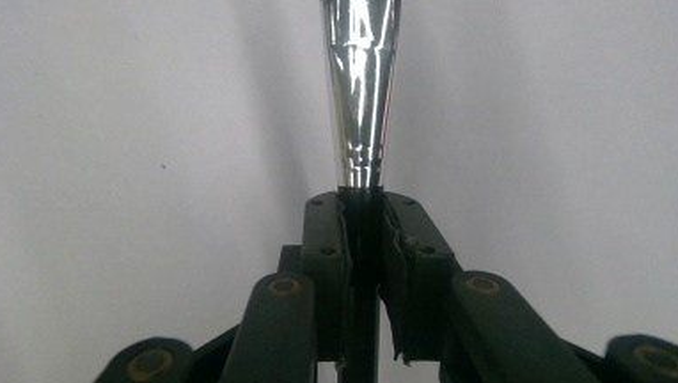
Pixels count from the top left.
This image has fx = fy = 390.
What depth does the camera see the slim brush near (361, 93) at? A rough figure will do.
Roughly 3 inches

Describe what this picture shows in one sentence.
A black robotic gripper holds a brush-like object with a shiny silver metal ferrule and a black handle against a plain pale background.

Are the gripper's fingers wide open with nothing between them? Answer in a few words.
No, they're holding something.

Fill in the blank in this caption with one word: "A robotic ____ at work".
Gripper

